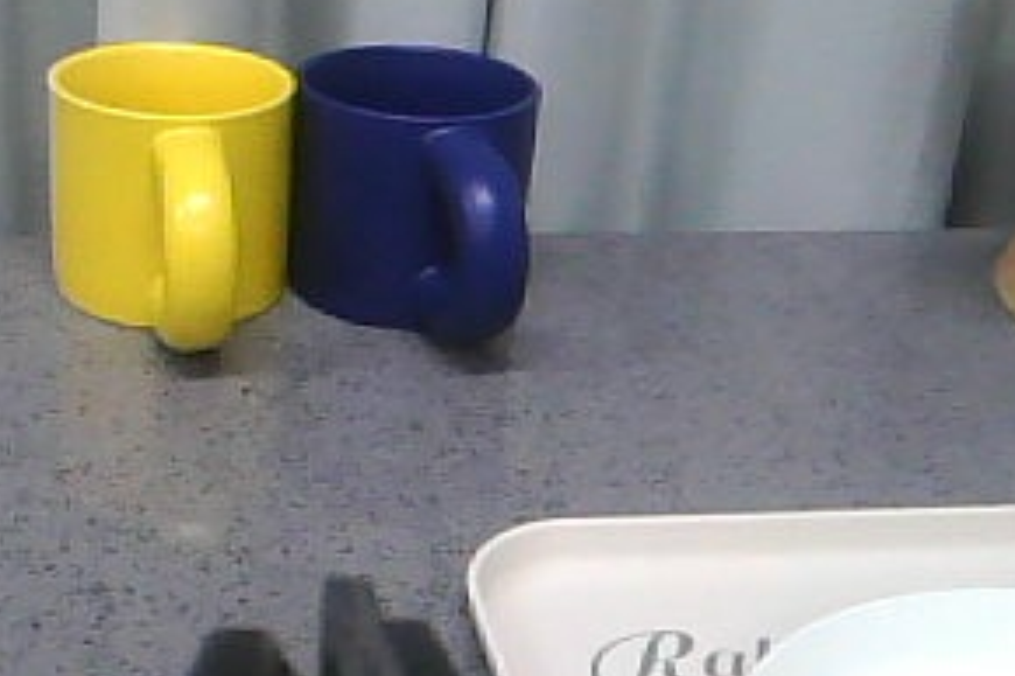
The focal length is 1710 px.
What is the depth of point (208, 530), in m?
0.494
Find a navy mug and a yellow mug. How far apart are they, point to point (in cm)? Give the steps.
Navy mug: pixel (414, 138), depth ≈ 57.9 cm
Yellow mug: pixel (173, 131), depth ≈ 57.4 cm
Difference in the image plane ≈ 8.1 cm
Depth difference = 57.9 − 57.4 = 0.5 cm
Distance = √(difference in the image plane² + depth difference²) = √(8.1² + 0.5²) = 8.1 cm
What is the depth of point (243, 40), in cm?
66.4
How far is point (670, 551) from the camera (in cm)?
48.5
